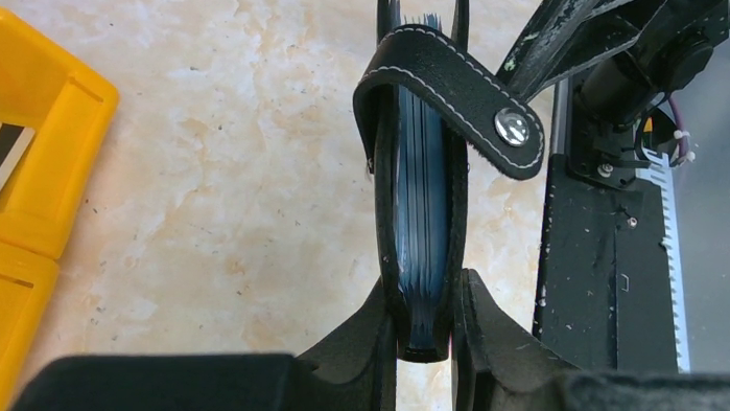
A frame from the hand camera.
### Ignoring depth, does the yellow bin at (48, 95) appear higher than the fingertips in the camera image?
yes

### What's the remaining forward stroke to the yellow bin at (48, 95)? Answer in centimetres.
15.1

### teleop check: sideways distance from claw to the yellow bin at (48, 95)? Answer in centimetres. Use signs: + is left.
+23.4

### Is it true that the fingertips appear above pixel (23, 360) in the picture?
yes

